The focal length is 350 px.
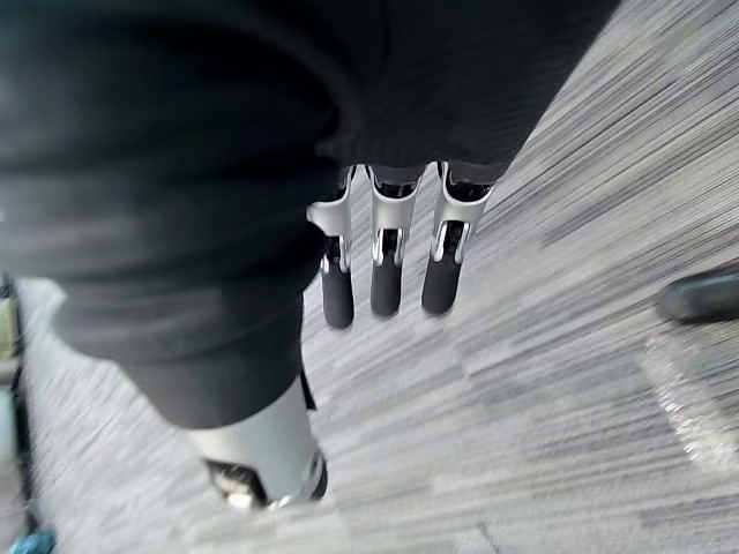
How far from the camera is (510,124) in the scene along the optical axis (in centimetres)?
8.4

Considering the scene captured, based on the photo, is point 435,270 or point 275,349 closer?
point 275,349

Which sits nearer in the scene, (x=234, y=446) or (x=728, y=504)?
(x=234, y=446)

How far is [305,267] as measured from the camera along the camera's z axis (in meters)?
0.068

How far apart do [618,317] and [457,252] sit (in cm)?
50.1

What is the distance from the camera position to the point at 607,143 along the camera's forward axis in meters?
0.512

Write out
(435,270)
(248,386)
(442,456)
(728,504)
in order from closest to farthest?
(248,386) < (435,270) < (728,504) < (442,456)

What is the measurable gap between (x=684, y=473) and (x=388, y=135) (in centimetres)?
65.7

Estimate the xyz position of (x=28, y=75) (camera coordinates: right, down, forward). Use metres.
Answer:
(-0.036, -0.023, 0.037)

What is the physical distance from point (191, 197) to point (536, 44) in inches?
2.65

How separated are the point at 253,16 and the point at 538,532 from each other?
769 millimetres

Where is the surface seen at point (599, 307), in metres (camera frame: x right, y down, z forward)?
(0.361, 0.023, 0.528)

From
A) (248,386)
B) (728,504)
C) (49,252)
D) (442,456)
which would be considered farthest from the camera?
(442,456)

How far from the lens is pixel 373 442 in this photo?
801 millimetres

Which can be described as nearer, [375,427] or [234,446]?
[234,446]

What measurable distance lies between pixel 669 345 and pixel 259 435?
0.606 m

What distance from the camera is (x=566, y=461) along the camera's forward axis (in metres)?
0.561

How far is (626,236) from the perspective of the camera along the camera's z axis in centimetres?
50.4

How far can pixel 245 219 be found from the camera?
54 millimetres

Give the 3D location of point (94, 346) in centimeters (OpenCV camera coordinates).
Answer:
(-4.5, 0.9, 5.9)

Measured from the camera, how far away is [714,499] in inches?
17.93

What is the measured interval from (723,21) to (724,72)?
2.72 inches

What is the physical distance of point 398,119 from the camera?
0.075m
